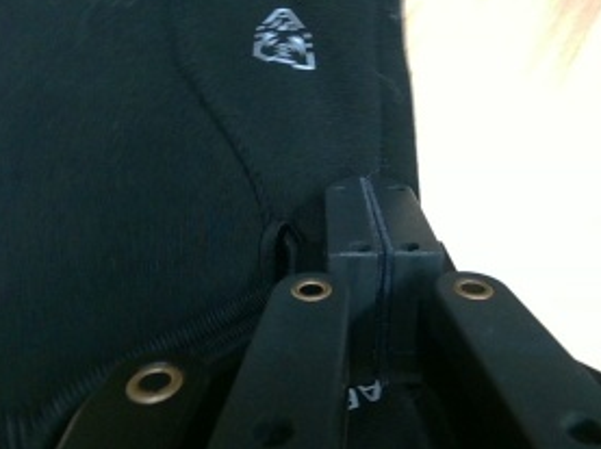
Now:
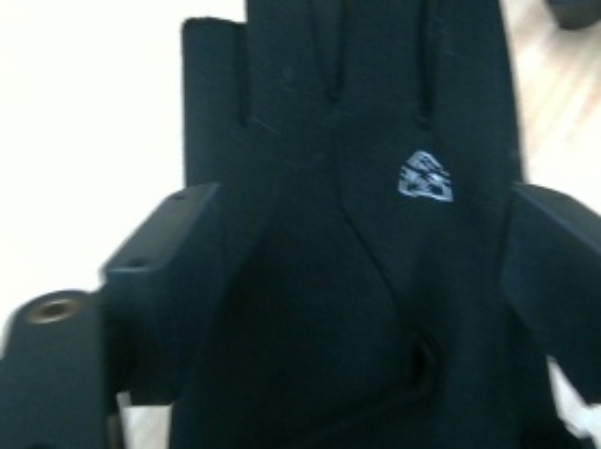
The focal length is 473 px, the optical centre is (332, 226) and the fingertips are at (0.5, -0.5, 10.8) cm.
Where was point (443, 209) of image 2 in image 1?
[305, 79]
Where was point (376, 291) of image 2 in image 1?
[225, 168]
